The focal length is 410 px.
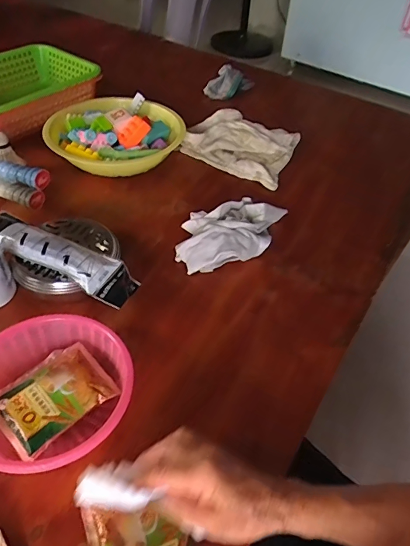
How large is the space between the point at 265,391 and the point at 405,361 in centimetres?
130.8

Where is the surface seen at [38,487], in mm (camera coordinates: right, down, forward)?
(-160, 206, 396)

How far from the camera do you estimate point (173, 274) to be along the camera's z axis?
0.60 metres

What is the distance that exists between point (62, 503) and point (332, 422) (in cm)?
145.3

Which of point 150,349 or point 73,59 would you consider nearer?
point 150,349

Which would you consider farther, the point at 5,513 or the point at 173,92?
the point at 173,92

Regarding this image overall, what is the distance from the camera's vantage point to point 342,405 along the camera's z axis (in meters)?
1.63

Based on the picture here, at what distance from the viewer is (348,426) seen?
1.63m

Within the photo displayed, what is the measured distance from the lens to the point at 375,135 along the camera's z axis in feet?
3.13

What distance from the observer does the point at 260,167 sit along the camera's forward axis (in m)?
0.77

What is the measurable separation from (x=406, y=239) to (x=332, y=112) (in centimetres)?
38.5

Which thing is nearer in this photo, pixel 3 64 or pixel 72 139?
pixel 72 139

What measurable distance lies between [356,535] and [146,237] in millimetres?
448

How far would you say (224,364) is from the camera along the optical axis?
0.51 meters

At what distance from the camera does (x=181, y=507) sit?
0.34 m

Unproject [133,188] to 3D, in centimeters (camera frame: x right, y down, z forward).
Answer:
(-12.6, -14.9, 72.7)

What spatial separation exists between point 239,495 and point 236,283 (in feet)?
1.03

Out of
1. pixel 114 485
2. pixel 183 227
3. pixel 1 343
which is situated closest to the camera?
pixel 114 485

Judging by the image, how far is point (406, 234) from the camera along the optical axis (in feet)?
2.39

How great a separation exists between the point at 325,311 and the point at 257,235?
0.486ft

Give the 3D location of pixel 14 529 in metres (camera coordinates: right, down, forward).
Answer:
(-0.172, 0.232, 0.373)

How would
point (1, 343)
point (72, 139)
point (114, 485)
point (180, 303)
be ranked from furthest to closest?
point (72, 139)
point (180, 303)
point (1, 343)
point (114, 485)

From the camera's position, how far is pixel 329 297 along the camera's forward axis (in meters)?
0.60
